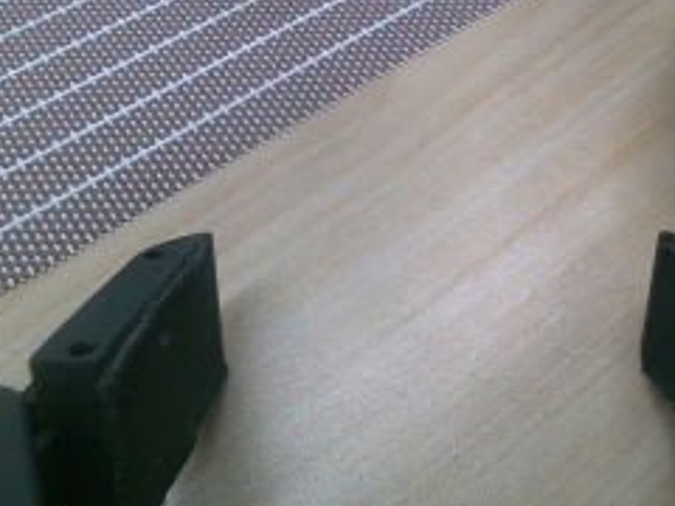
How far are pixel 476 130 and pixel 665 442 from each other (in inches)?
2.72

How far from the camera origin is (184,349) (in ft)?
0.26

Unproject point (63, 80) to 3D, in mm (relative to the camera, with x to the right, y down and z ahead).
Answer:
(-61, -39, 139)

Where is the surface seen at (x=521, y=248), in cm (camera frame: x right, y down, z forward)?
(3.5, -0.1, 11.5)

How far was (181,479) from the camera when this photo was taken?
0.10 meters

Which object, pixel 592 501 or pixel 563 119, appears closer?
pixel 592 501

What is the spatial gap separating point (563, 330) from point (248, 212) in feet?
0.21

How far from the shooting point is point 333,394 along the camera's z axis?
0.10m

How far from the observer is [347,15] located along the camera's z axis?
0.14 metres

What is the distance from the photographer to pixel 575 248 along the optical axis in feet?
0.37

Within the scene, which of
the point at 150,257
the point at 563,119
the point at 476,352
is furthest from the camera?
the point at 563,119

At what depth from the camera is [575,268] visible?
0.11 meters

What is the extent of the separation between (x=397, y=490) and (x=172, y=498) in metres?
0.04

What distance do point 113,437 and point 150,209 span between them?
6.6 cm

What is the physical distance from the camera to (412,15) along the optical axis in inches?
5.66

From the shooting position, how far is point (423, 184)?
122 mm

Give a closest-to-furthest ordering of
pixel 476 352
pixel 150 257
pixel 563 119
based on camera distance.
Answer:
1. pixel 150 257
2. pixel 476 352
3. pixel 563 119

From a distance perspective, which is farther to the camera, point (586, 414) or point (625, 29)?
point (625, 29)

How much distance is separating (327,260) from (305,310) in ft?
0.04

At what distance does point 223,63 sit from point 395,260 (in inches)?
2.47

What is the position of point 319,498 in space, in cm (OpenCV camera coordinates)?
(-0.3, 3.8, 9.7)

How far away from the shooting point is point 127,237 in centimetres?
12.0
